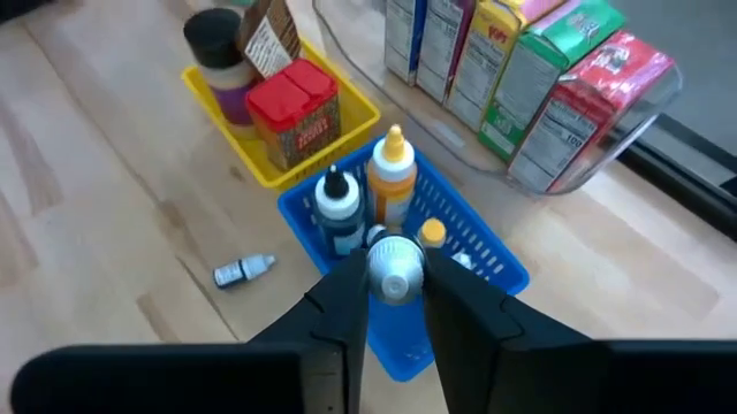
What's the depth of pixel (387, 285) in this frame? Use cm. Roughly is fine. 9 centimeters
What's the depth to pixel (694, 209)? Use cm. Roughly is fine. 33 centimeters
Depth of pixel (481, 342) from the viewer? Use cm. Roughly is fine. 6 centimeters
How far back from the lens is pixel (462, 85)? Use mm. 335 millimeters
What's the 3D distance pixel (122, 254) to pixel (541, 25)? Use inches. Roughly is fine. 15 inches
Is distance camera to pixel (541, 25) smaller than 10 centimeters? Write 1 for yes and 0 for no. 0
